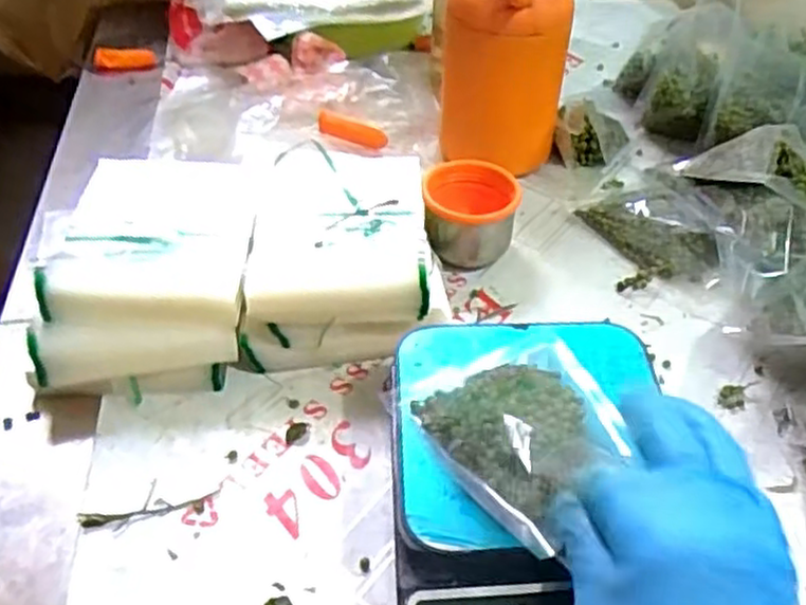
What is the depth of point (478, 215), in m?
0.539
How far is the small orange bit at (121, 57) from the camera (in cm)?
74.4
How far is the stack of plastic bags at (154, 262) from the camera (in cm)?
50.1
